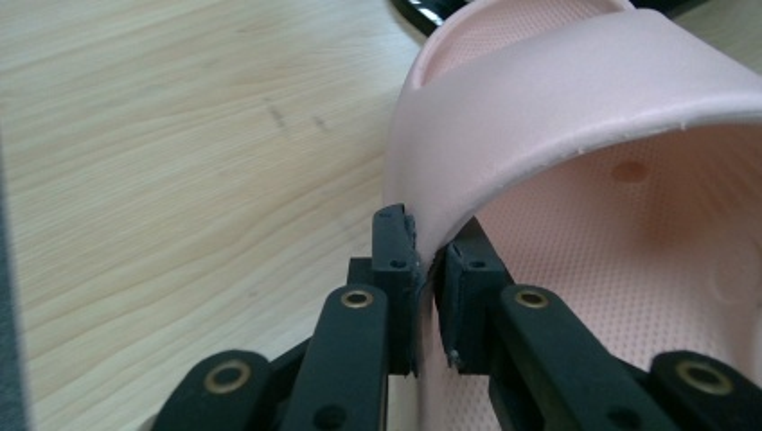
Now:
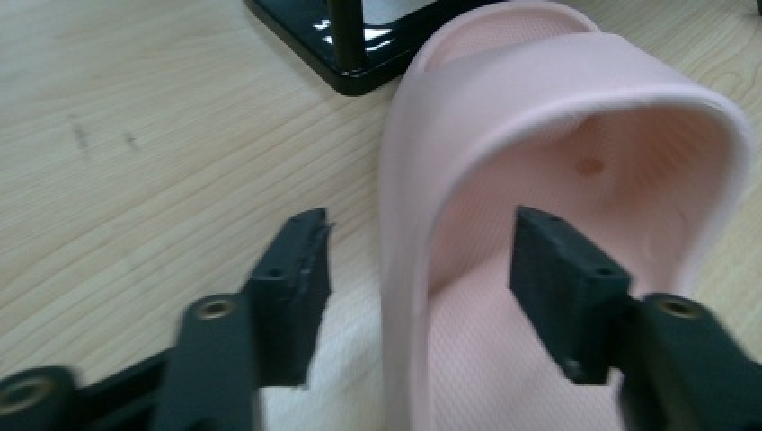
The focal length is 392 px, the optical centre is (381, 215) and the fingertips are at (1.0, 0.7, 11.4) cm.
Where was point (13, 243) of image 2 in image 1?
[242, 200]
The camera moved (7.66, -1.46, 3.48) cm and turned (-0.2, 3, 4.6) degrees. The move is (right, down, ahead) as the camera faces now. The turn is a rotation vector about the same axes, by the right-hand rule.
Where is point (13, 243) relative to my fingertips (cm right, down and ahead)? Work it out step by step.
Match in image 1: (242, 200)
Lens distortion: small
Without the rotation = (242, 200) rotated by (0.2, -3, -4.6) degrees = (218, 211)
Shift in x = 218 - 13 = 205 px
Pixels from centre = 218 - 381 = -163 px
Depth = (focal length * move right - pixels from centre * move ahead) / shift = (392 * 7.66 - (-163) * 3.48) / 205 = (3002.72 - (-567.24)) / 205 = 3569.96 / 205 = 17.4 cm
Right of the camera ≈ -16.5 cm
Down from the camera ≈ 1.2 cm
Offset = (right, down, depth) - fingertips = (-16.5, 1.2, 17.4) - (1.0, 0.7, 11.4) = (-17.5, 0.5, 6.0) cm
Between the fingers? no
